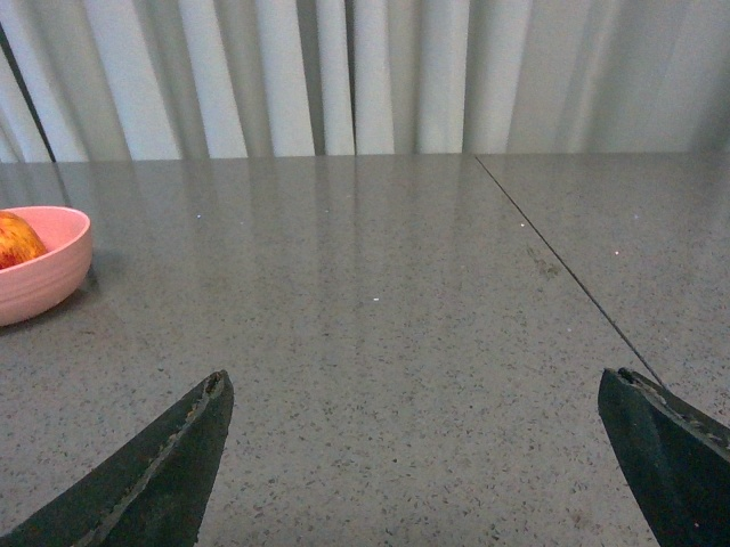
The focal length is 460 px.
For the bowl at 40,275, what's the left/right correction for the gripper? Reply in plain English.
To be in line with the bowl at 40,275, the fingertips should slide 22.5 centimetres to the left.
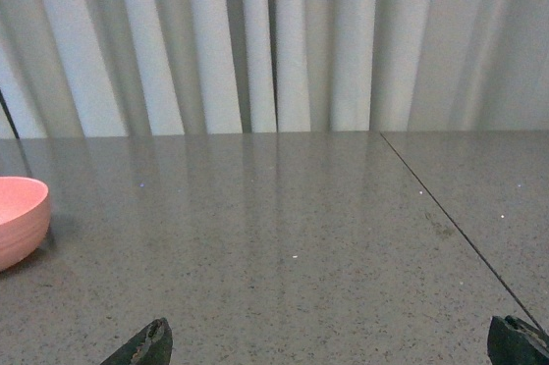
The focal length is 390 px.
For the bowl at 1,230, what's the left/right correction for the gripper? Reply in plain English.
To be in line with the bowl at 1,230, the fingertips should slide 22.4 centimetres to the left.
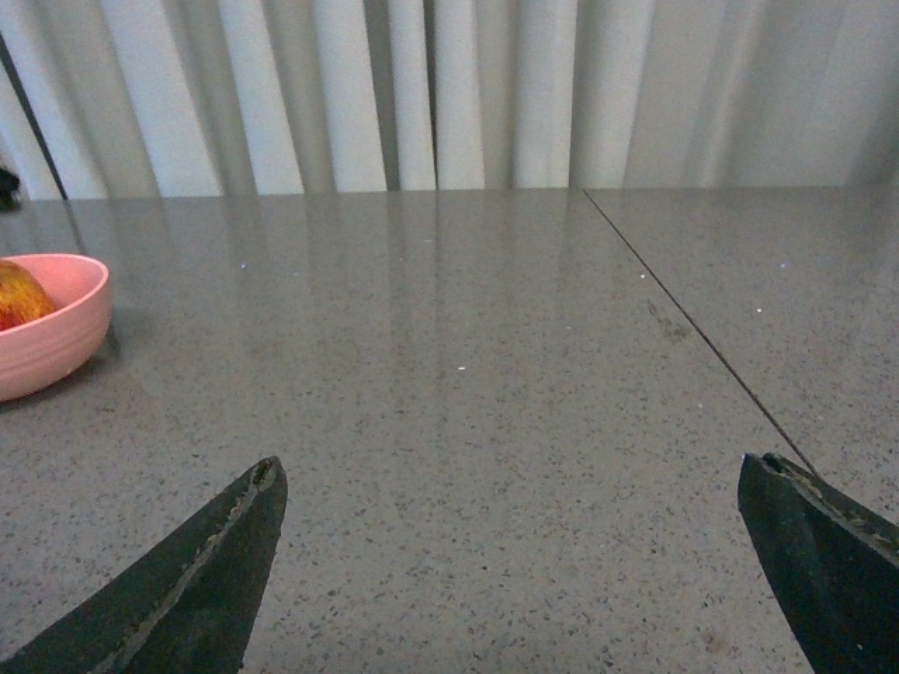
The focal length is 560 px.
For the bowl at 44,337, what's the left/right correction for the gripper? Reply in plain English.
To be in line with the bowl at 44,337, the fingertips should slide 22.6 centimetres to the left.
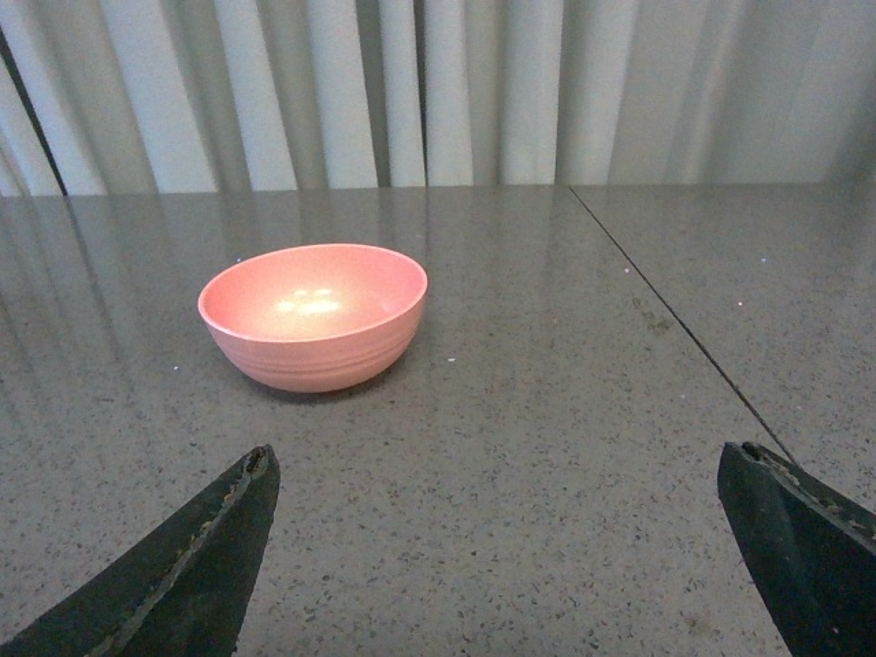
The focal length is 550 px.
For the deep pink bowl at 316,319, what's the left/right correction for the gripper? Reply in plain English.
To be in line with the deep pink bowl at 316,319, the fingertips should slide 9.7 centimetres to the left.
